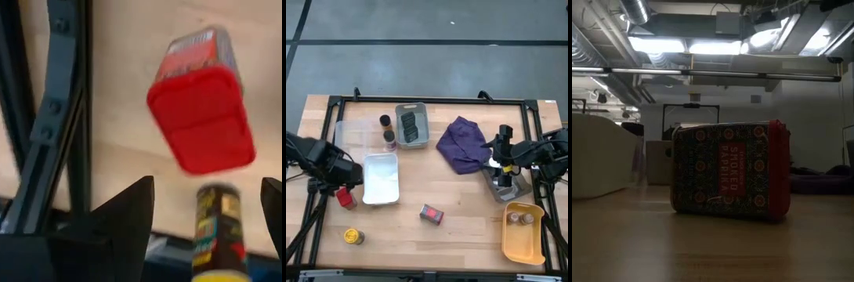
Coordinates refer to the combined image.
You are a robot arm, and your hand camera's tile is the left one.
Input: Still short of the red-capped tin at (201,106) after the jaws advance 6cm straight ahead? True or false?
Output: False
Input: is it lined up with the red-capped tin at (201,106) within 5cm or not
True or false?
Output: True
